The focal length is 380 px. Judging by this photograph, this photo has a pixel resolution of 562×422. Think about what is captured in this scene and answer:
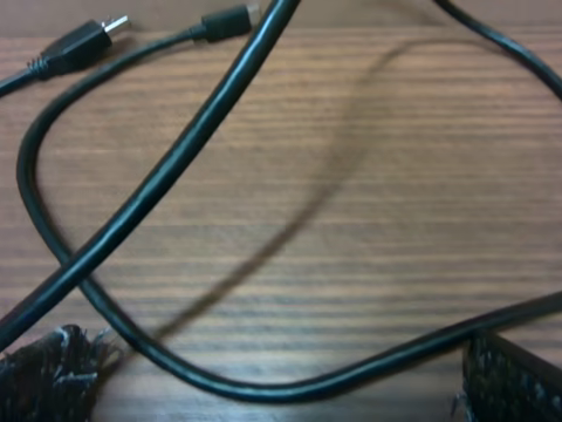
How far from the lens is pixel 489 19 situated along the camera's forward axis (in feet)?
0.602

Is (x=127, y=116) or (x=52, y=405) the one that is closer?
(x=52, y=405)

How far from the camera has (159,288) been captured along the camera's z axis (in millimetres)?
110

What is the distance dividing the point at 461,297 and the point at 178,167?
8.4 centimetres

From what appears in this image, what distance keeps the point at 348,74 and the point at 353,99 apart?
1.6 cm

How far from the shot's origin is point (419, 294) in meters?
0.107

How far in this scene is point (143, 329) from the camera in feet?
0.339

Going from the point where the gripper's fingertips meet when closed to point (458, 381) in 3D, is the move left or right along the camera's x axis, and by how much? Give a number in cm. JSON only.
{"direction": "right", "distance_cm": 4.5}

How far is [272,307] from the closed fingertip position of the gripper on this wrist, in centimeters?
1.4

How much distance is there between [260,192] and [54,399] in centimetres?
7.8

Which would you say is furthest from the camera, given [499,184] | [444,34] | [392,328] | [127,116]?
[444,34]

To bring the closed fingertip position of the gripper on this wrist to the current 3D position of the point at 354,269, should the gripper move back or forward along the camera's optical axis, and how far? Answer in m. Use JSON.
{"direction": "forward", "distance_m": 0.017}

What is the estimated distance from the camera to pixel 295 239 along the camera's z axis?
118mm

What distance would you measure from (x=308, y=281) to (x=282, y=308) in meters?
0.011

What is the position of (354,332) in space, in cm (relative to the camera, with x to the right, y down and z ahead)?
(2.0, 3.3, 10.2)

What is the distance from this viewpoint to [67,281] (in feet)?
0.269

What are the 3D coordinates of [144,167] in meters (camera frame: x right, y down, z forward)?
(-0.048, -0.016, 0.135)

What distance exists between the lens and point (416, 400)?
9.3 cm

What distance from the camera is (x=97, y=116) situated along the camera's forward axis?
149 millimetres

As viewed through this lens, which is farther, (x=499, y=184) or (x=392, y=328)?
(x=499, y=184)

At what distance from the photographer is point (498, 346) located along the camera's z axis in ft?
0.269

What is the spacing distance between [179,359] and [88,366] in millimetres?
22

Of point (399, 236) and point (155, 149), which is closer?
point (399, 236)

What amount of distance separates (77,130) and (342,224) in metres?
0.106

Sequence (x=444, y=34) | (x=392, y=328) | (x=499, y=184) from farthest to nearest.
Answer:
(x=444, y=34) → (x=499, y=184) → (x=392, y=328)

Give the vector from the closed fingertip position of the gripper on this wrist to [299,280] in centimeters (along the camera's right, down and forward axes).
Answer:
(0.5, -1.4, 1.5)

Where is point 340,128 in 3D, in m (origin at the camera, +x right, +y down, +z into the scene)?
(0.022, -0.031, 0.144)
